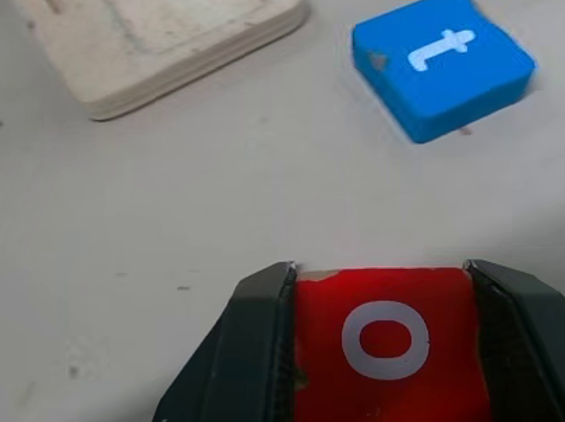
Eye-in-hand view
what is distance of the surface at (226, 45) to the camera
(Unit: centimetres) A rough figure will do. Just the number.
13
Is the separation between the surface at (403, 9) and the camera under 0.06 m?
no
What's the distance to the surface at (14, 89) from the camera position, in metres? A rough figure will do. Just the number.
0.13
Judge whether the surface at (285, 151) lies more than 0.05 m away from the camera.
yes
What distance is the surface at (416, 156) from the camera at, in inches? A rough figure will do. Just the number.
4
